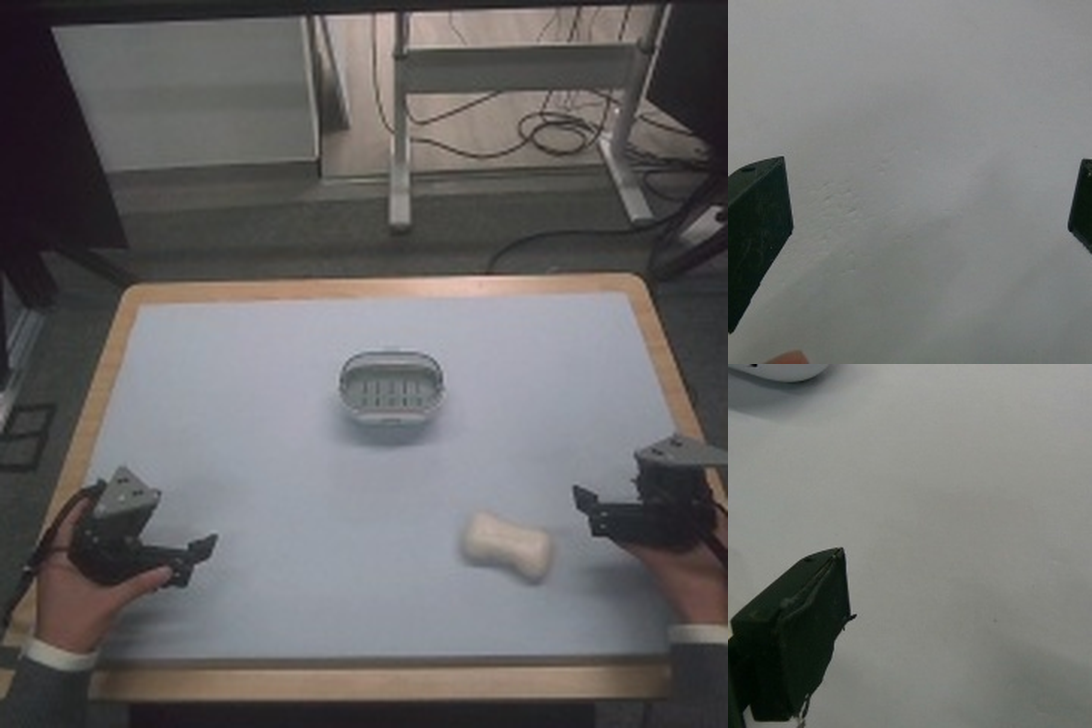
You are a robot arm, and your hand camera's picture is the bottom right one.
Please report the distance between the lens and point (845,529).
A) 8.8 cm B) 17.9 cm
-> B
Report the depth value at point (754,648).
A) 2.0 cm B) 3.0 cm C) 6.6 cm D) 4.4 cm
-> C
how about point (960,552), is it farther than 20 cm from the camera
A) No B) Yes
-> A
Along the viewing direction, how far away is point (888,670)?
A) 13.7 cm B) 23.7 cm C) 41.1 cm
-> A
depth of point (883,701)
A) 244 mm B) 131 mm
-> B
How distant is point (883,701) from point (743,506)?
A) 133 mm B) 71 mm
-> A
